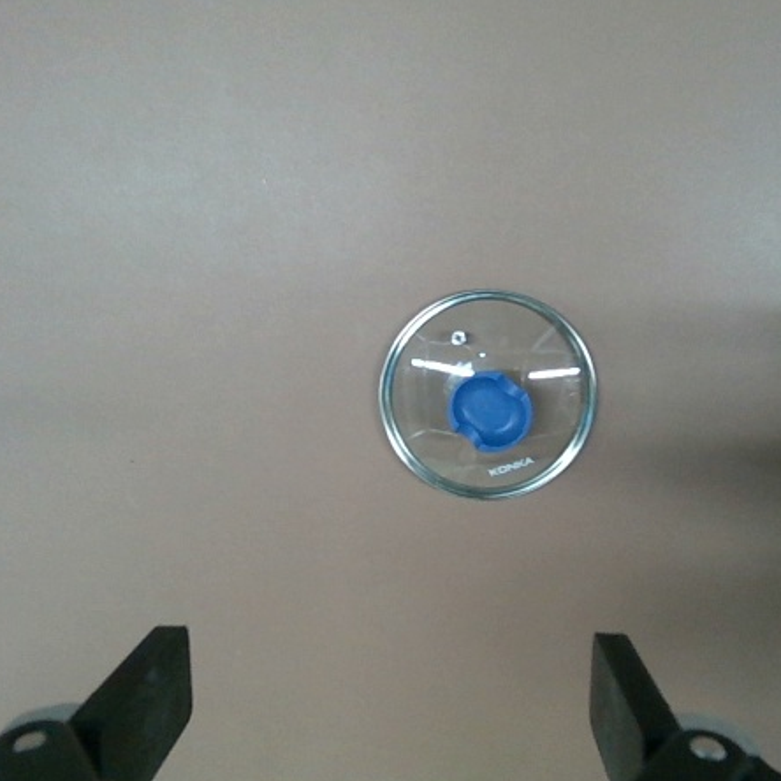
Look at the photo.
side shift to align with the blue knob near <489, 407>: Right: 5 centimetres
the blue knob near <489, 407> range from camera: 51 centimetres
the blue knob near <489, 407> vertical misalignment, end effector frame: Up: 4 centimetres
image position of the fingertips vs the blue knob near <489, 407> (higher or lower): Lower
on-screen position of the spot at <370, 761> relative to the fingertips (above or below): Below
